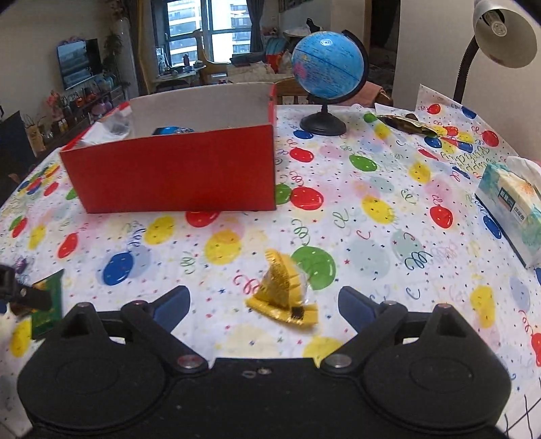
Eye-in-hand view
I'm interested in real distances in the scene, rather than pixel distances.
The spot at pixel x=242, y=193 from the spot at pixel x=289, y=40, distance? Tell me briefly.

Roughly 226.0 cm.

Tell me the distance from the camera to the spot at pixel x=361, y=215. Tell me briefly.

Maybe 28.1 cm.

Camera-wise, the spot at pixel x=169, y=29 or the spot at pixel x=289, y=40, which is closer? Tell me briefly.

That would be the spot at pixel x=289, y=40.

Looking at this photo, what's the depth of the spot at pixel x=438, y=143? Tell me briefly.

Looks like 42.8 cm.

